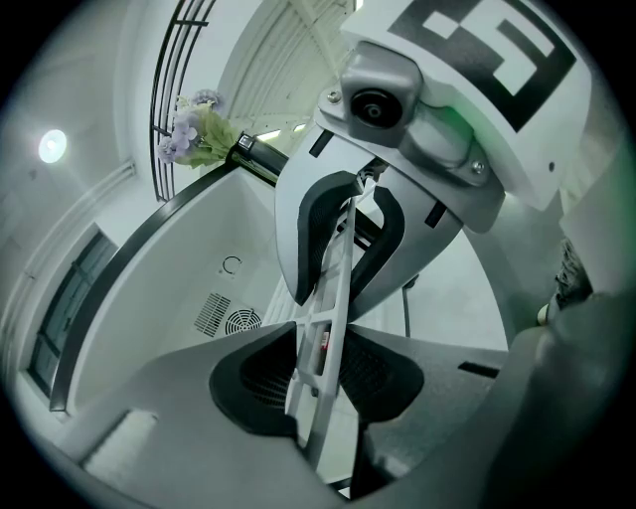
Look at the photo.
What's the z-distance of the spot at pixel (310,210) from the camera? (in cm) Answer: ~9.8cm
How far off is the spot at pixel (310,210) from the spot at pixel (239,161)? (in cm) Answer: ~20.8cm
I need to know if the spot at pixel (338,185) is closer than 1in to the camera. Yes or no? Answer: no
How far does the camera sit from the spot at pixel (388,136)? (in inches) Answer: ~2.5in
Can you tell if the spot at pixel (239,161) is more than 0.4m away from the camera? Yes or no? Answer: no
